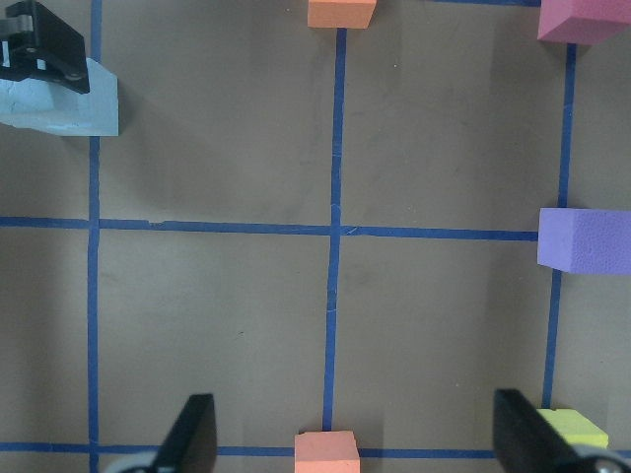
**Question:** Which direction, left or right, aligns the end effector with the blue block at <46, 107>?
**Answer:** Looks like left.

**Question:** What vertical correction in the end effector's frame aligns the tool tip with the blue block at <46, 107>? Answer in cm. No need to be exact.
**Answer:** The up/down move of the end effector in its own frame that lines it up with the blue block at <46, 107> is 13 cm up.

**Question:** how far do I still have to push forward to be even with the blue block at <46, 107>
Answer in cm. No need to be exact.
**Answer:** About 20 cm along the axis.

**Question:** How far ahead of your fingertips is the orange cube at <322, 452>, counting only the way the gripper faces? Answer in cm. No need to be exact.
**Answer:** 27 cm forward.

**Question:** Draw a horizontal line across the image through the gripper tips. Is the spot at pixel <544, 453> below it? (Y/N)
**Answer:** Y.

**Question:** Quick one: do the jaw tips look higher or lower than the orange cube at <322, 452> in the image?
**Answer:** The jaw tips are higher in the image.

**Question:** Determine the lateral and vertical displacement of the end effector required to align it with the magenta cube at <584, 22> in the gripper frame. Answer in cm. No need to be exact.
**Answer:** Move the gripper 23 cm right and 22 cm up.

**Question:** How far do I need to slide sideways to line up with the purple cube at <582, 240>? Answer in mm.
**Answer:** Close to 229 mm right.

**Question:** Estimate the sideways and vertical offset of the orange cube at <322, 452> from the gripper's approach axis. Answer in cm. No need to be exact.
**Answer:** The alignment correction needed for the orange cube at <322, 452> in the end effector's frame is 1 cm left and 18 cm down.

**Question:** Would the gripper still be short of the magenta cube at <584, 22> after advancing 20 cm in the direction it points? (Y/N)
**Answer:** Y.

